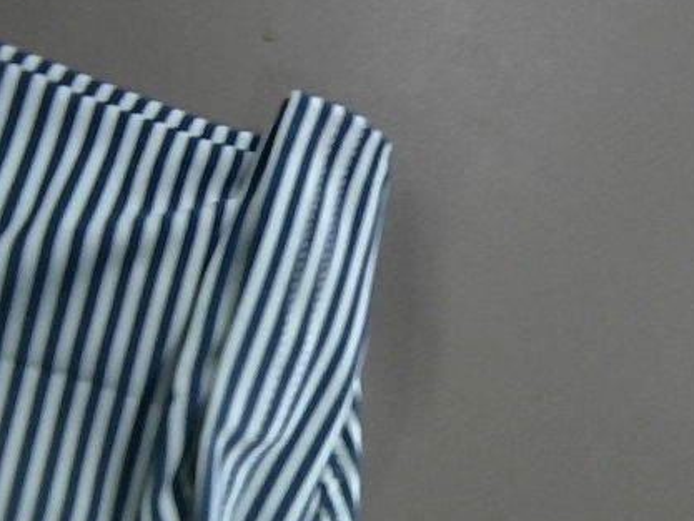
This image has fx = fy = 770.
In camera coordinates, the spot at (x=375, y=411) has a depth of twenty-two centimetres.
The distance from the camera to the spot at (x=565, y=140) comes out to twenty-four centimetres.
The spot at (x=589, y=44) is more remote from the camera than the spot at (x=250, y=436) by five centimetres.
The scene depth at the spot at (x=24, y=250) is nineteen centimetres.
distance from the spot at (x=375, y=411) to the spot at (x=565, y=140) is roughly ten centimetres
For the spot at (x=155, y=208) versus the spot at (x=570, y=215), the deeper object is the spot at (x=570, y=215).
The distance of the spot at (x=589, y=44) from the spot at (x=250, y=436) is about sixteen centimetres.
